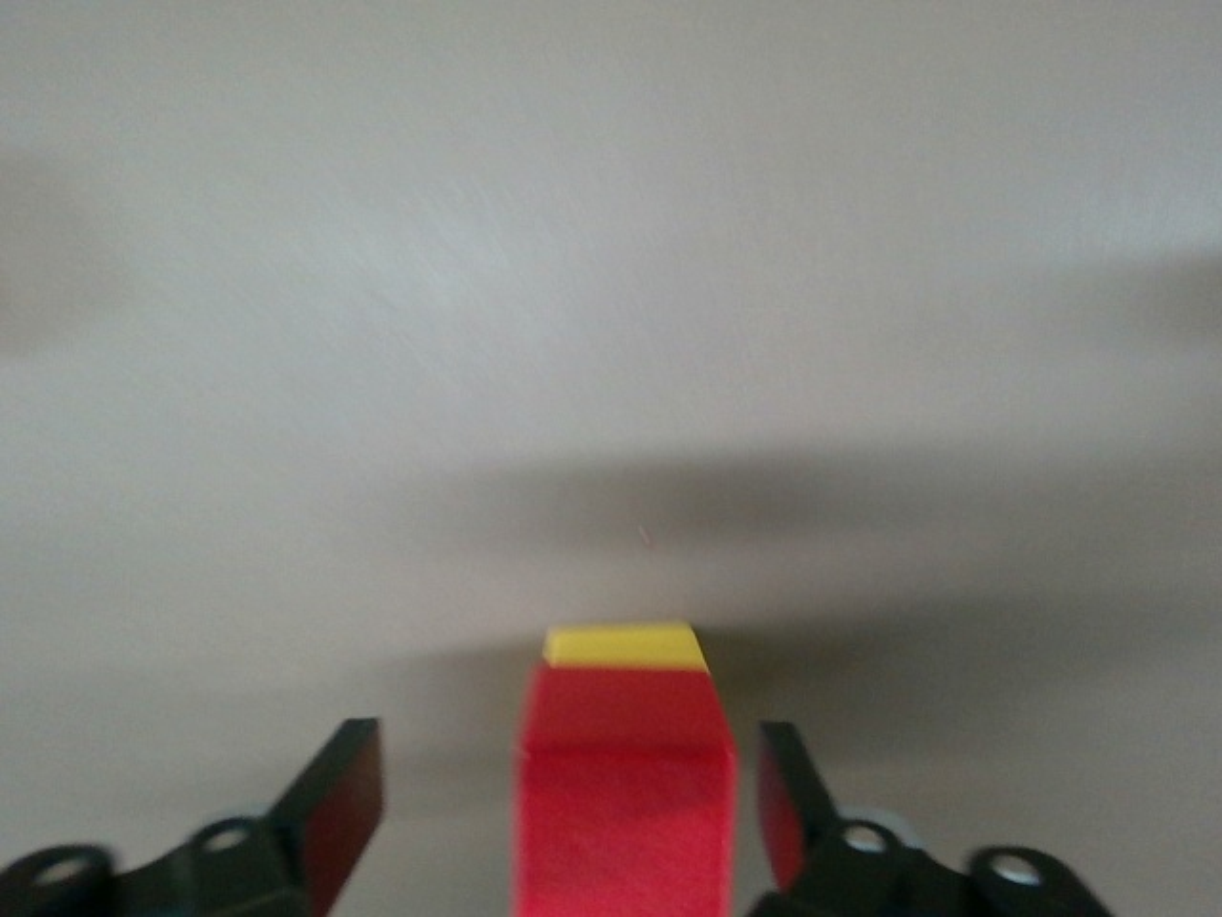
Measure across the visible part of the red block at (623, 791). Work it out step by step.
True size: about 5.2 cm
Edge pixels: (518, 791), (734, 791)
Size in the image = 734 - 518 = 216 px
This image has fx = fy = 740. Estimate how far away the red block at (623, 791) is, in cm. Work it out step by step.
Distance from the camera = focal length * true size / size in the image = 740 * 5.2 / 216 = 17.8 cm
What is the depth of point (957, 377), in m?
0.251
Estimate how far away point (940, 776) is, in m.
0.269
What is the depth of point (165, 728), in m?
0.261
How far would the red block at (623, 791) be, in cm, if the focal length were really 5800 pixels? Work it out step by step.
Distance from the camera = focal length * true size / size in the image = 5800 * 5.2 / 216 = 139.6 cm
